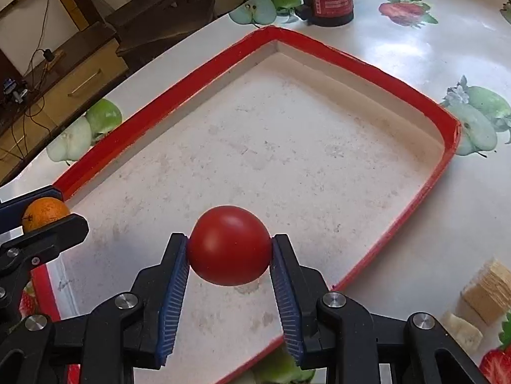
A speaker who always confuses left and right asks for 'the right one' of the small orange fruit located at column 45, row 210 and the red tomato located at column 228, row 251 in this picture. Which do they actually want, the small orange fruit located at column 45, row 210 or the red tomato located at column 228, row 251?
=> the small orange fruit
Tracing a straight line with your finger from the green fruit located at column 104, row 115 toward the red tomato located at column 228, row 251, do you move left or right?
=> right
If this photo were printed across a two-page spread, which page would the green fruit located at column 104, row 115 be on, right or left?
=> left
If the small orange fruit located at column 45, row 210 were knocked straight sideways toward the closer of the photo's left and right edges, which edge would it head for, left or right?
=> left
